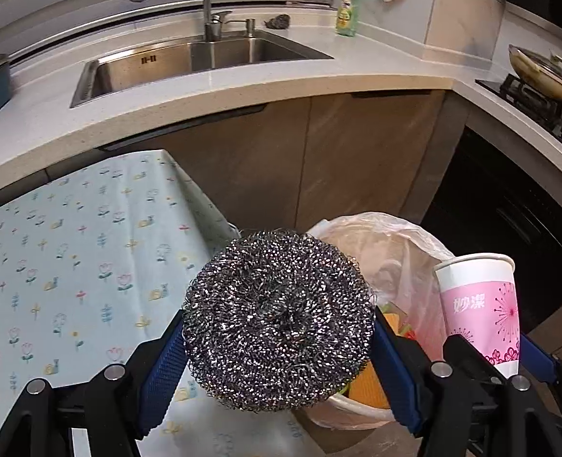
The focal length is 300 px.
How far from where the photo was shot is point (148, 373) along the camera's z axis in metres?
0.072

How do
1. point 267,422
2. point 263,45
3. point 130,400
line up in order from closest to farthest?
point 130,400, point 267,422, point 263,45

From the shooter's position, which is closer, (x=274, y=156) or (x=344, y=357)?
(x=344, y=357)

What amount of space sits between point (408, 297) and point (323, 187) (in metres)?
0.424

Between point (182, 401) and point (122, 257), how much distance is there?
0.537ft

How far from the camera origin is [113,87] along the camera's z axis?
0.701m

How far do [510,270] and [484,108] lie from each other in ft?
2.360

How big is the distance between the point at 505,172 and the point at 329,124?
21.21 inches

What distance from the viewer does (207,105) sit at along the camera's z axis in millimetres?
436

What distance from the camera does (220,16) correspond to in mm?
712

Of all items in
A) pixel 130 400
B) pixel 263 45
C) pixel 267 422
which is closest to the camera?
pixel 130 400

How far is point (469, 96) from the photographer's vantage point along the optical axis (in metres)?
0.660

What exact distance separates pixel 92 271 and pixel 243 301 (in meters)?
0.247

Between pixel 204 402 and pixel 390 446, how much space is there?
863 mm

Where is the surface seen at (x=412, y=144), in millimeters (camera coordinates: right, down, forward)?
(409, -262, 832)

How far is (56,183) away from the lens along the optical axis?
0.361 metres

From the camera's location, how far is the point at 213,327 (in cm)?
9.8

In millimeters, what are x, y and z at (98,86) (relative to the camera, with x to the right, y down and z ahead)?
(-471, -371, 601)

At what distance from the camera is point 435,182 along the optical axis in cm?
91.8

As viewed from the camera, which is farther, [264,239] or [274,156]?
[274,156]

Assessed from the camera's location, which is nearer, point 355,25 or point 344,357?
point 344,357

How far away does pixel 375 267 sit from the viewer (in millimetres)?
408

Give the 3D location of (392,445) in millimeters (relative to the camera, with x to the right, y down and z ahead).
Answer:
(358, 687, 712)
